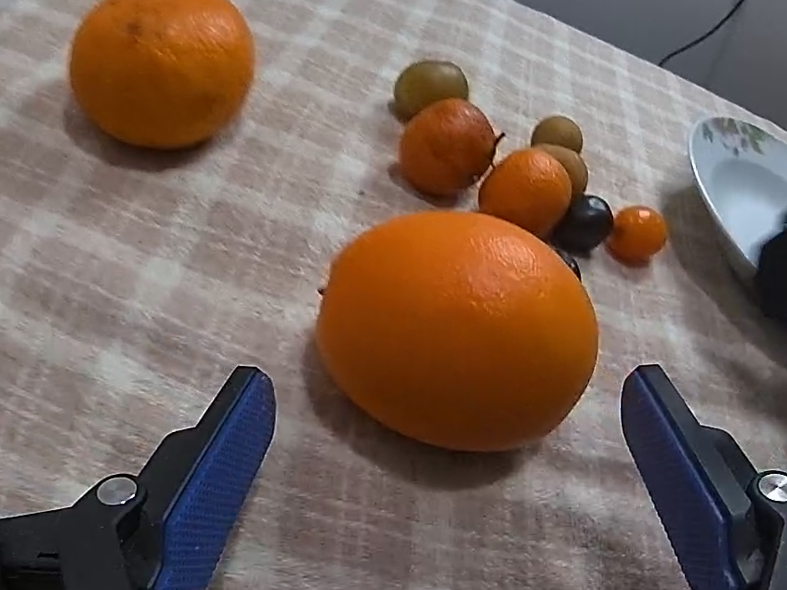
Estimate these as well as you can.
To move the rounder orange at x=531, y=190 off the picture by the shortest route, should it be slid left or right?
right
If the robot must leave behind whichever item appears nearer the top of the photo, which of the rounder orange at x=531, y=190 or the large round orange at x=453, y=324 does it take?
the large round orange
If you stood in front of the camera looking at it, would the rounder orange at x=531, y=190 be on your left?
yes
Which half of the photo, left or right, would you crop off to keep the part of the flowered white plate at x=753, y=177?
left
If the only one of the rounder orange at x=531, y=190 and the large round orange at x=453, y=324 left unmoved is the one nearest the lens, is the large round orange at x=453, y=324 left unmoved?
yes
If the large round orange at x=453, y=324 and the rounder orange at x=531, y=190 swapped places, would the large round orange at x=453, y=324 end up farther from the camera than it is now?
yes
